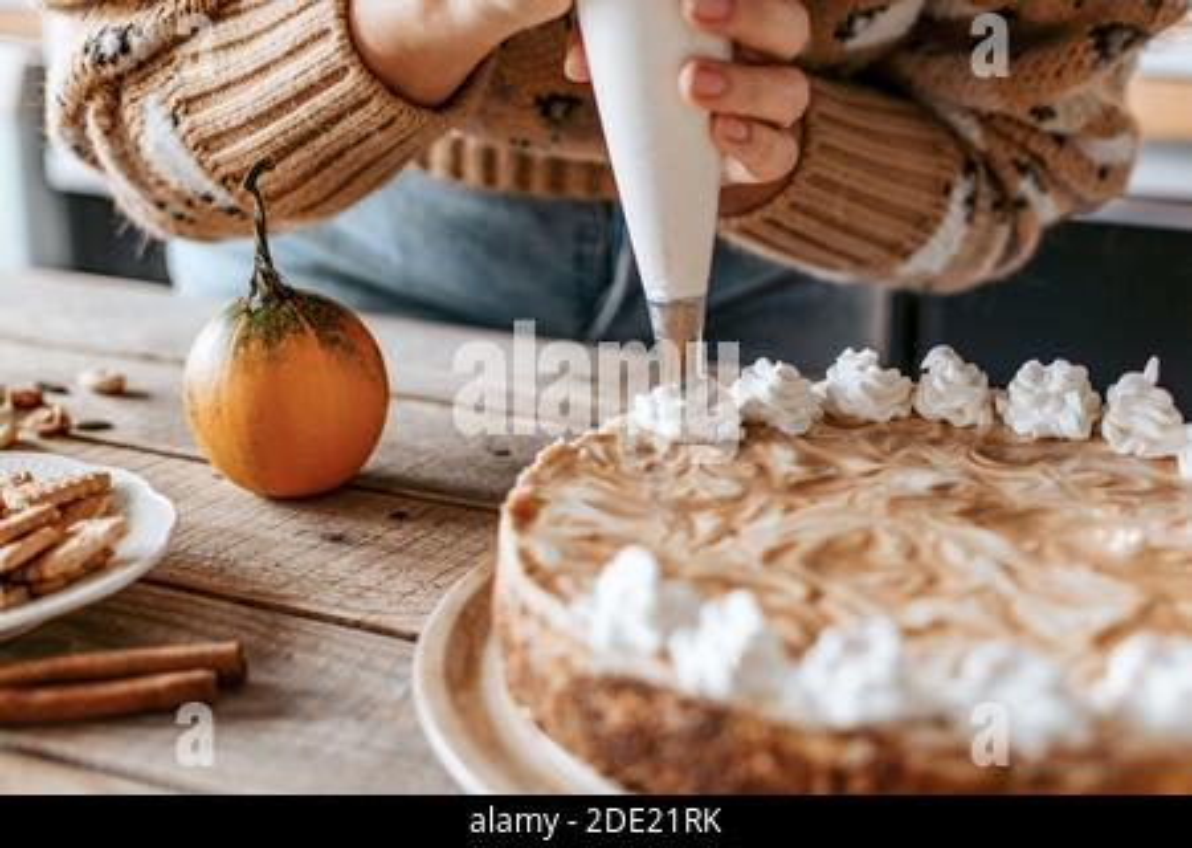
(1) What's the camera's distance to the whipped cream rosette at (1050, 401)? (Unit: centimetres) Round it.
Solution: 86
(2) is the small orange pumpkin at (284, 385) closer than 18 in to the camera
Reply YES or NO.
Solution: NO.
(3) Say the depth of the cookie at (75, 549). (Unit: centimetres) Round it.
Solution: 78
